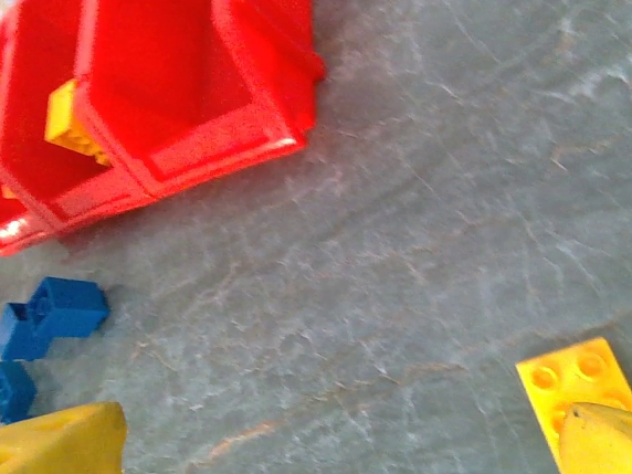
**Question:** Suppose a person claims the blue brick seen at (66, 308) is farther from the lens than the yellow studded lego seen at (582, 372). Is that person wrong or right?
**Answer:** Right

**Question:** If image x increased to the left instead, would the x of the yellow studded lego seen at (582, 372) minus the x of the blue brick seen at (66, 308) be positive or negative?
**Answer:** Negative

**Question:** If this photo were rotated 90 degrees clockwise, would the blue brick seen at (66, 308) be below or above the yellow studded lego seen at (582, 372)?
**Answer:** Above

